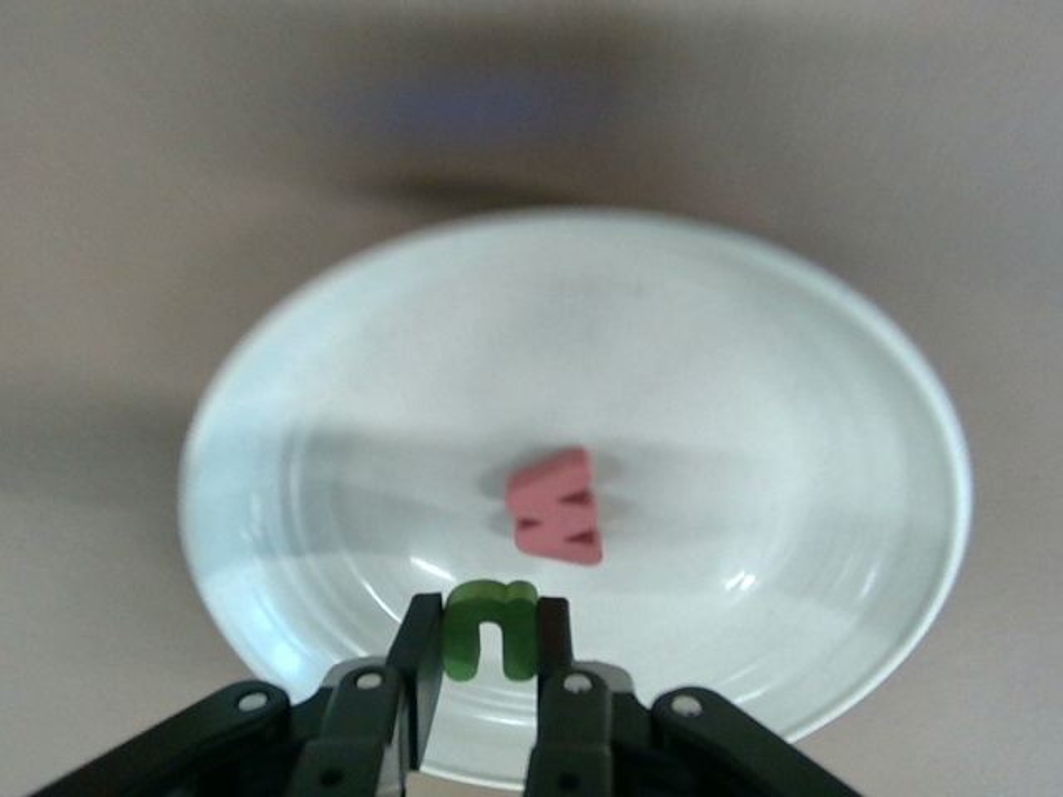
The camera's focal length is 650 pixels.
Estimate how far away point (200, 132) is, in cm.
13.9
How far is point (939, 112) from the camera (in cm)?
13.3
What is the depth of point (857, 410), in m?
0.157
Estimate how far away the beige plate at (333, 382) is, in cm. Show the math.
Actual size: about 18.5 cm
Edges: (190, 433), (970, 500)
Apparent size = sqrt((970 - 190)^2 + (500 - 433)^2) = 783 px
Distance from the camera = focal length * actual size / apparent size = 650 * 18.5 / 783 = 15.4 cm
